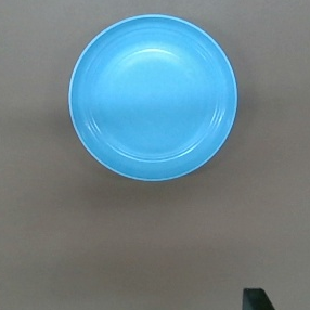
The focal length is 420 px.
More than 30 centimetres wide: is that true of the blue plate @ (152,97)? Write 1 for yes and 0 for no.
0

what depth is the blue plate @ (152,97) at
Close to 50.9 centimetres.

